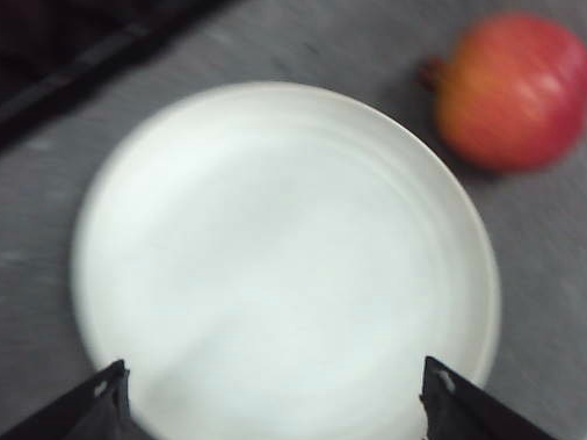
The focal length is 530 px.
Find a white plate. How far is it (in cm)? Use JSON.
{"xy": [280, 250], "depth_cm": 28.7}
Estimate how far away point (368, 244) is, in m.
0.293
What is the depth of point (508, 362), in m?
0.286
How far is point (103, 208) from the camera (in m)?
0.266
